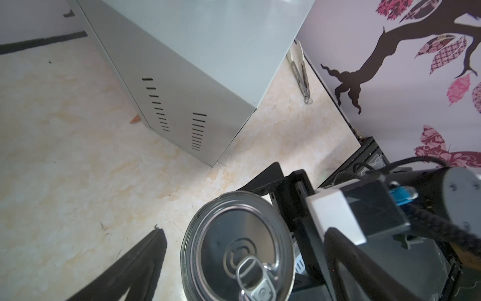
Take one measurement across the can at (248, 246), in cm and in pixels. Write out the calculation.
Real size ~ 8.7 cm
Edges: (182, 246), (292, 246)
Size in pixels = 292 - 182 = 110 px
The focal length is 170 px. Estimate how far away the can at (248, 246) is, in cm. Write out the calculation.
Depth = focal length * real size / size in pixels = 170 * 8.7 / 110 = 13.4 cm
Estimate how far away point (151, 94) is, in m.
0.253
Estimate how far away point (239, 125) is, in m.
0.189
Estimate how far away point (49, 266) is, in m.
0.332
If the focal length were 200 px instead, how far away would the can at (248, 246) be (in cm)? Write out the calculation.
Depth = focal length * real size / size in pixels = 200 * 8.7 / 110 = 15.8 cm
